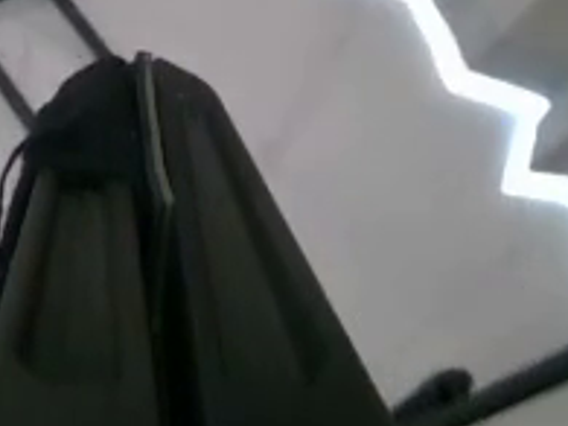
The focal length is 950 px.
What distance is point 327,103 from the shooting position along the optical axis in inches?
51.99

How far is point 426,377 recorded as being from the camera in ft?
3.929

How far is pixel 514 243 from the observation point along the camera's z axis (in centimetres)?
134.4

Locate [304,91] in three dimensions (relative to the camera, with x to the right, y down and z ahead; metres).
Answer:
(0.024, -0.167, 1.315)

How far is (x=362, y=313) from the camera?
3.934ft

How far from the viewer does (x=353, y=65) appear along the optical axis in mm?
1370

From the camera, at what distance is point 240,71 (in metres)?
1.285

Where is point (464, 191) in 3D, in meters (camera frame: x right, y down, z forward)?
(0.231, -0.034, 1.348)

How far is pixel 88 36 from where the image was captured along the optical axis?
3.925ft

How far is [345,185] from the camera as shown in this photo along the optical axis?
1.273m

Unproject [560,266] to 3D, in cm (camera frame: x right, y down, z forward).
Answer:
(34.8, 6.4, 135.7)

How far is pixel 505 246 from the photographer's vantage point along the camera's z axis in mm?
1335
